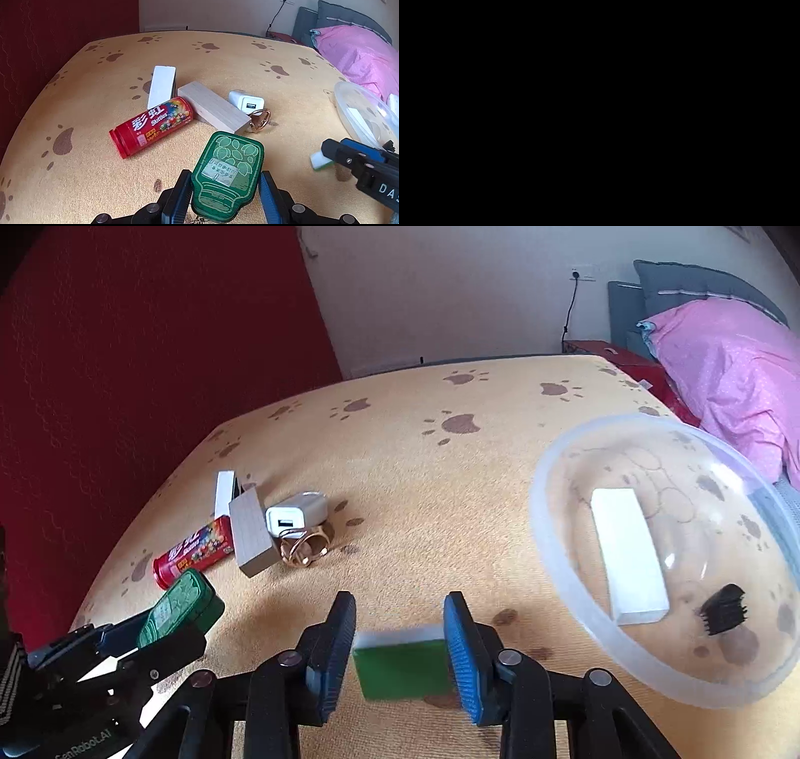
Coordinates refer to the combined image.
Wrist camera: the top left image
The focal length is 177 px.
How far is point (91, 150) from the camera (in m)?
0.15
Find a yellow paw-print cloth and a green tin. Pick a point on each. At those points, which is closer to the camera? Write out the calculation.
Yellow paw-print cloth: at (253, 63), depth: about 34.1 cm
Green tin: at (227, 175), depth: about 11.1 cm
Compare the depths: 11.1 < 34.1
Closer: green tin
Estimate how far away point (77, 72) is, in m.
0.26
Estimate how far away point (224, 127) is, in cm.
17.5
